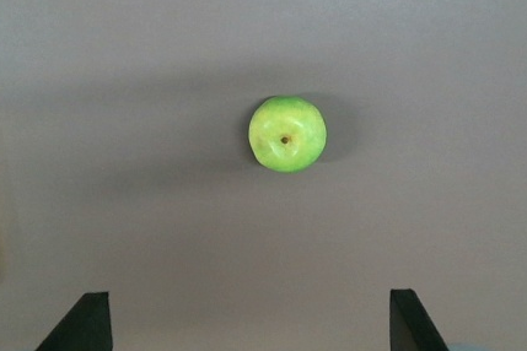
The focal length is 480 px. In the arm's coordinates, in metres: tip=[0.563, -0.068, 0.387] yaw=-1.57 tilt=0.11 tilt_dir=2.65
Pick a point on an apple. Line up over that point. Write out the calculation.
Apple: pixel (288, 131)
Going straight down, the gripper lands at: (284, 118)
Error right in the picture ≈ 0.004 m
Error up in the picture ≈ -0.013 m
Picture right, in the arm's axes = (cos(yaw), sin(yaw)) = (cos(-1.57), sin(-1.57)) = (0.001, -1.000)
Picture up, in the arm's axes = (-sin(yaw), cos(yaw)) = (1.000, 0.001)
Move = error right * picture right + error up * picture up = 0.004 * (0.001, -1.000) + (-0.013) * (1.000, 0.001) = (-0.013, -0.004) m
Goal = tip + move = (0.563, -0.068) + (-0.013, -0.004) = (0.550, -0.072) m
Length of the move = sqrt((-0.013)^2 + (-0.004)^2) = 0.014 m
Already lined up (within 0.02 m)? 0.014 < 0.02, so yes
